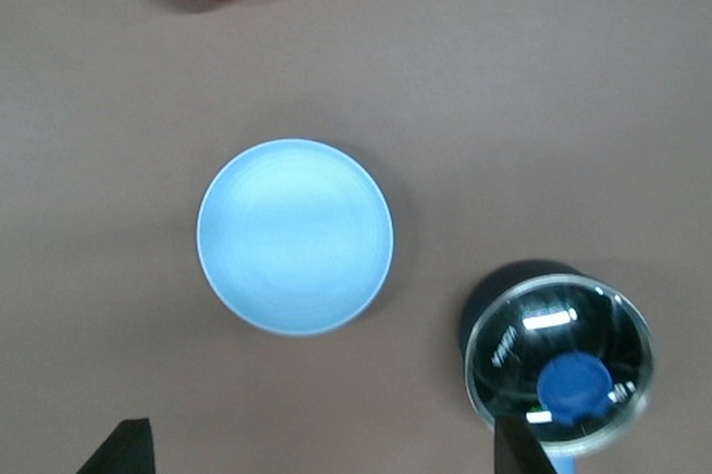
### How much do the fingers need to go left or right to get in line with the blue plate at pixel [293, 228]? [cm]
5.6 cm left

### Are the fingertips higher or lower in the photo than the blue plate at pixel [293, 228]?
lower

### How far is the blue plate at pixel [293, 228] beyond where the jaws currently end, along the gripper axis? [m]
0.441 m

